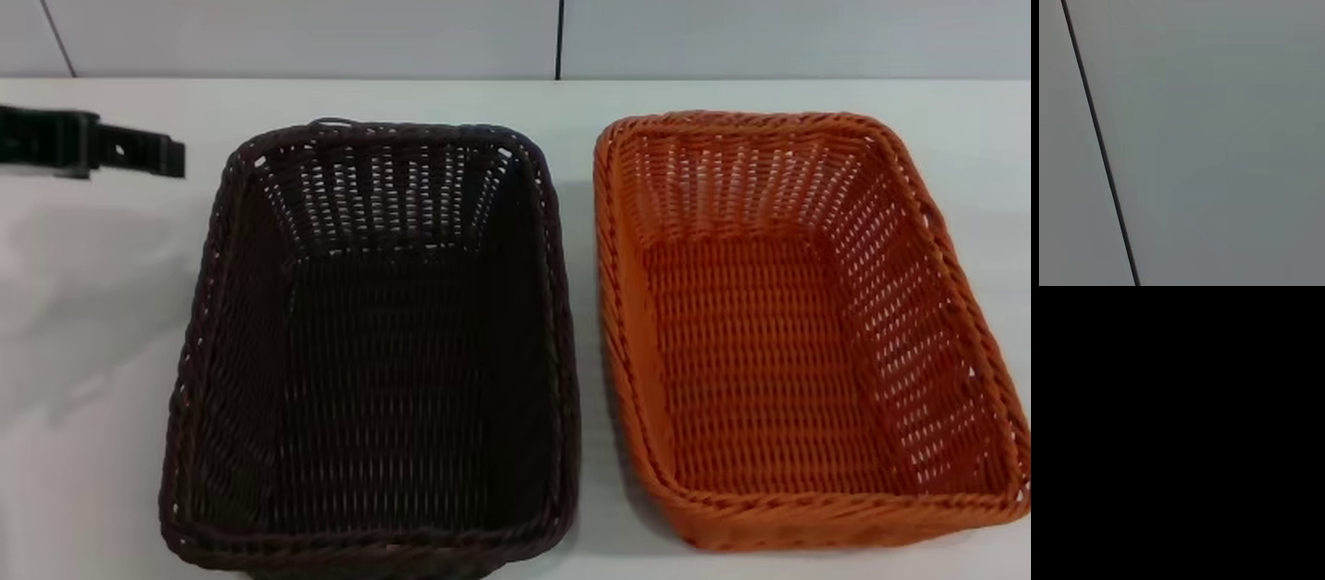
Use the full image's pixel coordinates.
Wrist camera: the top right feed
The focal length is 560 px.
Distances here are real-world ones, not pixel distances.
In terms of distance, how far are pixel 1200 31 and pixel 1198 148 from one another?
0.337 feet

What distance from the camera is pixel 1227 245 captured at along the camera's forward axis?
1.259ft

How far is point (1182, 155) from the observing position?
0.405 m

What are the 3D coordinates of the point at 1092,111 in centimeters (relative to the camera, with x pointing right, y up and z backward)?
(-6.4, 2.3, -40.9)

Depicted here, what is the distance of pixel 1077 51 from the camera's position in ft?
1.400

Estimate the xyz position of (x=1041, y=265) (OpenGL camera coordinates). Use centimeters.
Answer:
(-8.6, -7.5, -36.0)

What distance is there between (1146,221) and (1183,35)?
15.4 centimetres

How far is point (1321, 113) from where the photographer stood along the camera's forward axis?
0.437 m

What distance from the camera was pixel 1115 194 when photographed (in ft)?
1.271

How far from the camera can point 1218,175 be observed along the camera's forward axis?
40.3 cm

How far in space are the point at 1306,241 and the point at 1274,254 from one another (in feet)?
0.086

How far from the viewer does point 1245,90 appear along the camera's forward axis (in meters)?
0.434

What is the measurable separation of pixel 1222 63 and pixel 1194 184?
0.105 meters

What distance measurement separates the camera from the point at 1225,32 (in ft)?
1.485

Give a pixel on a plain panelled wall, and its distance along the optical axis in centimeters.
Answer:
(1300, 139), 42.5 centimeters
